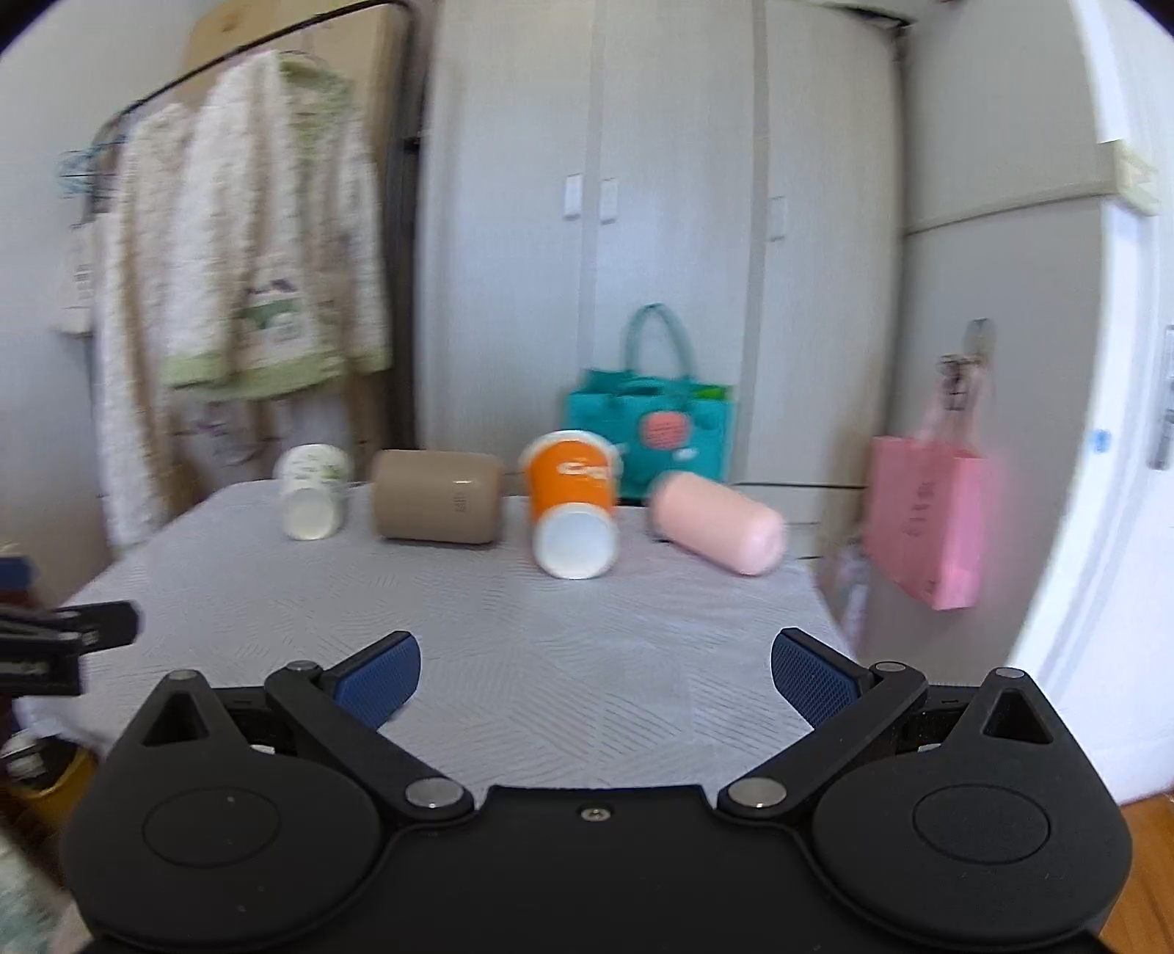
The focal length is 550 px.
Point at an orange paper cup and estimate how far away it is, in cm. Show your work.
Location: (572, 468)
Opposite edges: (531, 511), (615, 498)
Size in pixels = √((615 − 531)² + (511 − 498)²) = 85 px
Actual size ≈ 6.5 cm
Depth = focal length × actual size ÷ size in pixels = 550 × 6.5 ÷ 85 = 42.1 cm
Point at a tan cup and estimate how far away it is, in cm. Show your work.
Location: (425, 494)
Opposite edges: (433, 541), (439, 451)
Size in pixels = √((439 − 433)² + (541 − 451)²) = 90 px
Actual size ≈ 7.3 cm
Depth = focal length × actual size ÷ size in pixels = 550 × 7.3 ÷ 90 = 44.6 cm
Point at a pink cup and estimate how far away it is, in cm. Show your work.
Location: (706, 518)
Opposite edges: (652, 491), (783, 555)
Size in pixels = √((783 − 652)² + (555 − 491)²) = 146 px
Actual size ≈ 12.3 cm
Depth = focal length × actual size ÷ size in pixels = 550 × 12.3 ÷ 146 = 46.3 cm
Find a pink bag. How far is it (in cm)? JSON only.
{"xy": [927, 485], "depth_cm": 83.6}
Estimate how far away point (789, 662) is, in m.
0.119
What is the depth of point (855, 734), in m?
0.066
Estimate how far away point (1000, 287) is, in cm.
67.9
